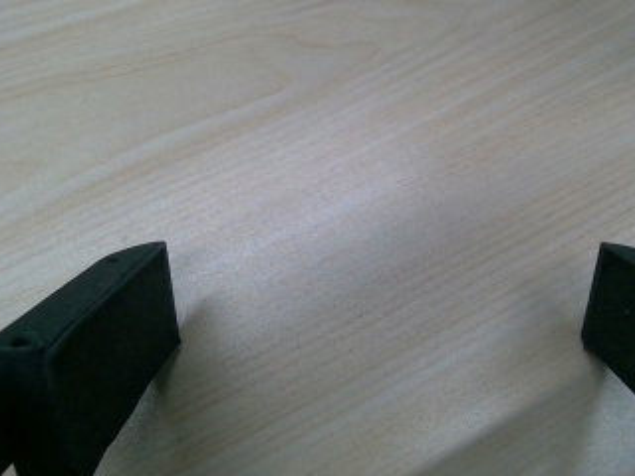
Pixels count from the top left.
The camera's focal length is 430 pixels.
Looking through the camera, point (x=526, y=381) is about 10.4 centimetres away.
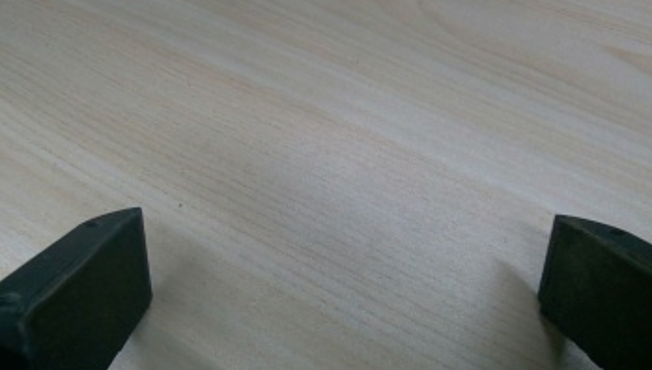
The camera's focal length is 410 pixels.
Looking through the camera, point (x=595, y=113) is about 15.1 centimetres away.
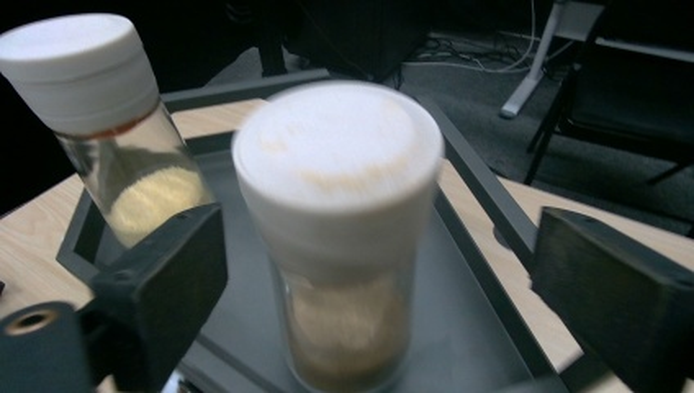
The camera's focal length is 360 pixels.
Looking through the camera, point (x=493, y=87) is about 213.3 centimetres away.
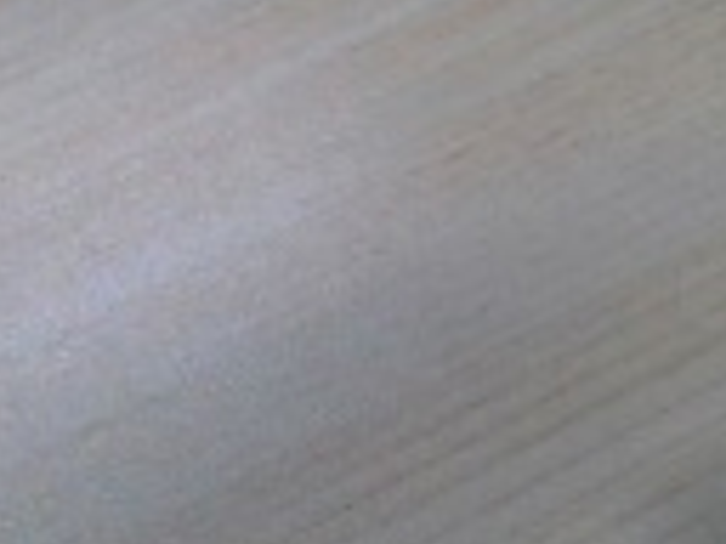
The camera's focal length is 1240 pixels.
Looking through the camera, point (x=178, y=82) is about 14.2 centimetres away.
